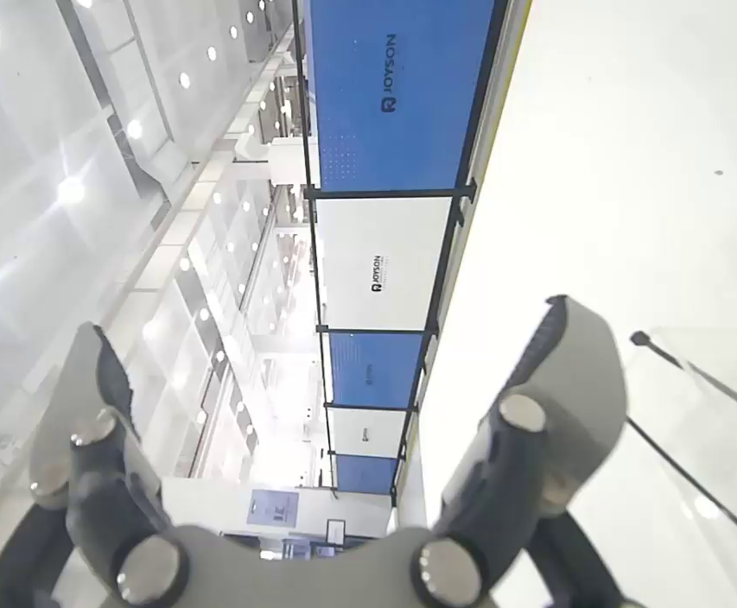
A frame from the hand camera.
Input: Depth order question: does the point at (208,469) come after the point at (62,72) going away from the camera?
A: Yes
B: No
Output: A: Yes
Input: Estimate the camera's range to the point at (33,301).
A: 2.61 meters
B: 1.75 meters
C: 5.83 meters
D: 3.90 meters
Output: C: 5.83 meters
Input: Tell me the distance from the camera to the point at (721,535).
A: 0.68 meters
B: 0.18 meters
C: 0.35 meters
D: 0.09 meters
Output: B: 0.18 meters
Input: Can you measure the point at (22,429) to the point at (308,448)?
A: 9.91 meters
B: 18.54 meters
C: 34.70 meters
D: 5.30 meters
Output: D: 5.30 meters
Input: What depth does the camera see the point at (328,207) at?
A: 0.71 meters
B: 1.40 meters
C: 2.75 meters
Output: C: 2.75 meters
